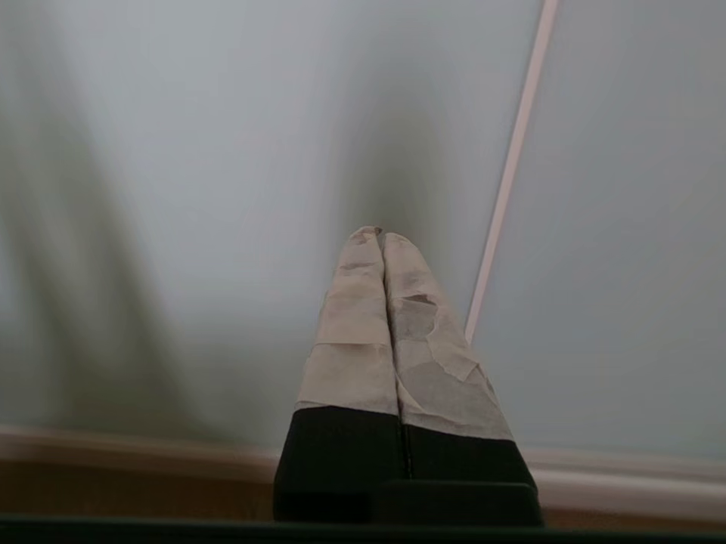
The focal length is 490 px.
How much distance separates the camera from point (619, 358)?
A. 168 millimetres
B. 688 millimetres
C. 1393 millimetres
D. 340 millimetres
B
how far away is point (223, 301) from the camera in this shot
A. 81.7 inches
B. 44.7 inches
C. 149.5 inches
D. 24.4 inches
D
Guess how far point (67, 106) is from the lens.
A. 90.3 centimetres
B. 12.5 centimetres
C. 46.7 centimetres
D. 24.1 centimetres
C
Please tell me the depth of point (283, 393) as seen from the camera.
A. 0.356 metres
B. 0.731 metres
B
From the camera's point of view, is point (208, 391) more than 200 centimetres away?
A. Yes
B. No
B
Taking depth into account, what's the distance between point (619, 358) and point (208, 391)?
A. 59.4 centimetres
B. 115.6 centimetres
A
